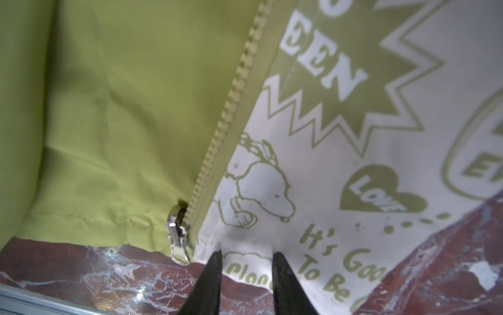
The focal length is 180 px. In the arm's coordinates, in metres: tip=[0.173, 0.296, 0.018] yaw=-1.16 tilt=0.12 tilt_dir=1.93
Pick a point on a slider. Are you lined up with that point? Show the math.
Slider: pixel (178, 237)
Where the gripper would land: (243, 256)
Error right in the image ≈ -0.033 m
Error up in the image ≈ 0.013 m
Image right, in the arm's axes = (cos(yaw), sin(yaw)) = (cos(-1.16), sin(-1.16)) = (0.399, -0.917)
Image up, in the arm's axes = (-sin(yaw), cos(yaw)) = (0.917, 0.399)
Move = error right · image right + error up · image up = -0.033 · (0.399, -0.917) + 0.013 · (0.917, 0.399) = (-0.001, 0.035) m
Goal = tip + move = (0.173, 0.296) + (-0.001, 0.035) = (0.172, 0.331) m
Distance to move = √((-0.001)² + 0.035²) = 0.035 m
Lined up (within 0.02 m)? 0.035 ≥ 0.02, so no
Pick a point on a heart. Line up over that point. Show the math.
Heart: pixel (381, 195)
Where the gripper would land: (243, 256)
Error right in the image ≈ 0.060 m
Error up in the image ≈ 0.040 m
Image right, in the arm's axes = (cos(yaw), sin(yaw)) = (cos(-1.16), sin(-1.16)) = (0.399, -0.917)
Image up, in the arm's axes = (-sin(yaw), cos(yaw)) = (0.917, 0.399)
Move = error right · image right + error up · image up = 0.060 · (0.399, -0.917) + 0.040 · (0.917, 0.399) = (0.061, -0.039) m
Goal = tip + move = (0.173, 0.296) + (0.061, -0.039) = (0.234, 0.257) m
Distance to move = √(0.061² + (-0.039)²) = 0.072 m
Lined up already (within 0.02 m)? 0.072 ≥ 0.02, so no
